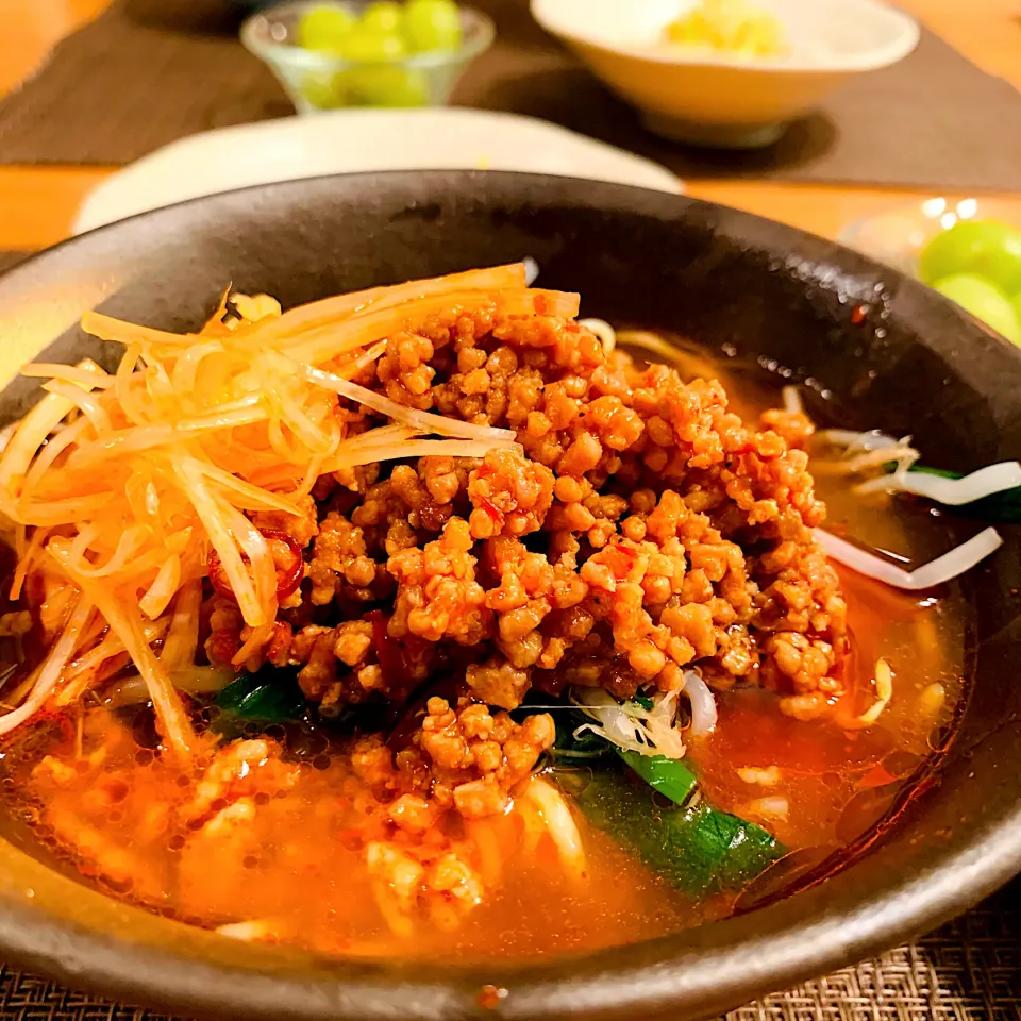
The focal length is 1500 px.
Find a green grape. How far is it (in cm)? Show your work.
Position in the image: (386, 87)
Opposite edges: (347, 84), (428, 89)
Apparent size = √((428 − 347)² + (89 − 84)²) = 81 px
Real size ≈ 2.6 cm
Depth = focal length × real size ÷ apparent size = 1500 × 2.6 ÷ 81 = 48.1 cm
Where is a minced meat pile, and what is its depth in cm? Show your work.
Position in the image: (557, 537)
Opposite edges: (212, 606), (818, 521)
Apparent size = √((818 − 212)² + (606 − 521)²) = 612 px
Real size ≈ 10.1 cm
Depth = focal length × real size ÷ apparent size = 1500 × 10.1 ÷ 612 = 24.8 cm
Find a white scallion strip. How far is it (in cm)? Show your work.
Position in the image: (403, 412)
Opposite edges: (280, 358), (512, 446)
Apparent size = √((512 − 280)² + (446 − 358)²) = 248 px
Real size ≈ 4.1 cm
Depth = focal length × real size ÷ apparent size = 1500 × 4.1 ÷ 248 = 24.8 cm
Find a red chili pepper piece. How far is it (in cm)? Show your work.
Position in the image: (283, 572)
Opposite edges: (210, 578), (303, 558)
Apparent size = √((303 − 210)² + (578 − 558)²) = 95 px
Real size ≈ 1.6 cm
Depth = focal length × real size ÷ apparent size = 1500 × 1.6 ÷ 95 = 25.3 cm
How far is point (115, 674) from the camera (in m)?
0.26
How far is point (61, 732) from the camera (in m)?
0.25
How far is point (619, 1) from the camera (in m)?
0.54
